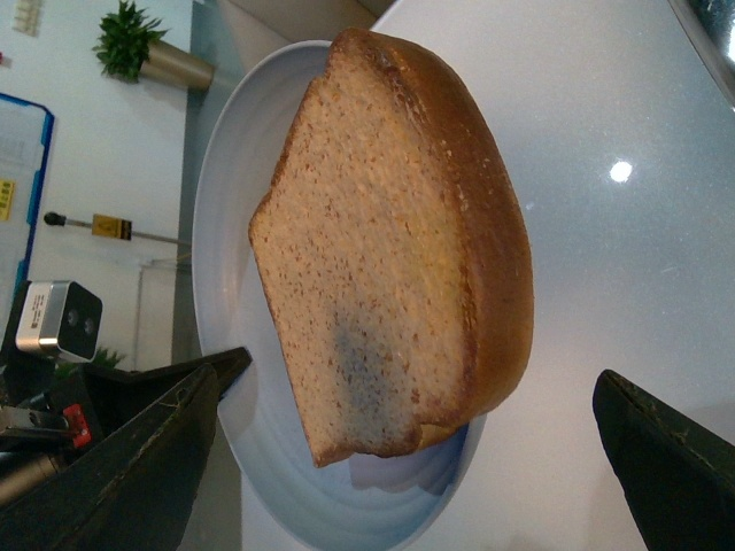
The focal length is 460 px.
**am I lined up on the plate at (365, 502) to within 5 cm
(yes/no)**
No

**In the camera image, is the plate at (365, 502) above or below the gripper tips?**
Below

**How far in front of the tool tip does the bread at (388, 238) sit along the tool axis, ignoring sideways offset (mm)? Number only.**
21

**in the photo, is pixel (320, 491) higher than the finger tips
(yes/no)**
No

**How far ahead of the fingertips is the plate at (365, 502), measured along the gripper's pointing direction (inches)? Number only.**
1.4

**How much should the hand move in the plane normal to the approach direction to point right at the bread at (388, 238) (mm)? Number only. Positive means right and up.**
[-3, 25]

